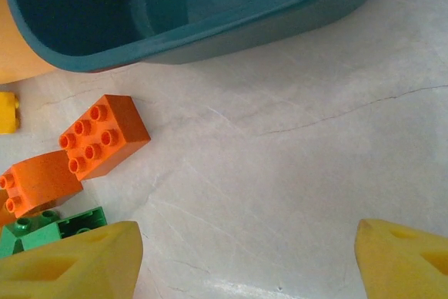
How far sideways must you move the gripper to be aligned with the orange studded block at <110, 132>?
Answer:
left by 7.3 centimetres
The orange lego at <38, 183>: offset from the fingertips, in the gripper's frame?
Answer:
left by 13.3 centimetres; down by 4.8 centimetres; forward by 8.7 centimetres
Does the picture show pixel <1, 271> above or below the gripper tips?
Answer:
below
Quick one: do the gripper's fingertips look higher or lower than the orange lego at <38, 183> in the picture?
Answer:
lower
